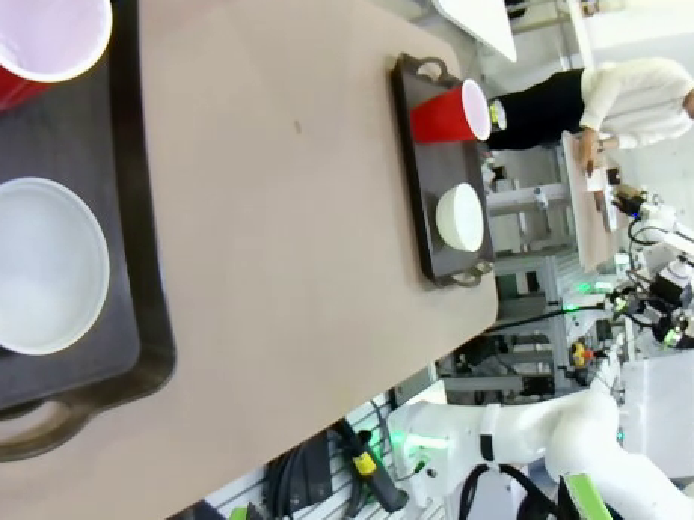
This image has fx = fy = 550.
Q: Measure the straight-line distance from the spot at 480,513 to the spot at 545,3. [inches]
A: Approximately 138.1 in.
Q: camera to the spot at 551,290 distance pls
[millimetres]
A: Approximately 2100 mm.
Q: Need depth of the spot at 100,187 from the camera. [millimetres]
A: Approximately 417 mm.
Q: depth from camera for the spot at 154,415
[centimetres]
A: Approximately 43.4 cm.
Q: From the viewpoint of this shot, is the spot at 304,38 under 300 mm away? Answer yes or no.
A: No.
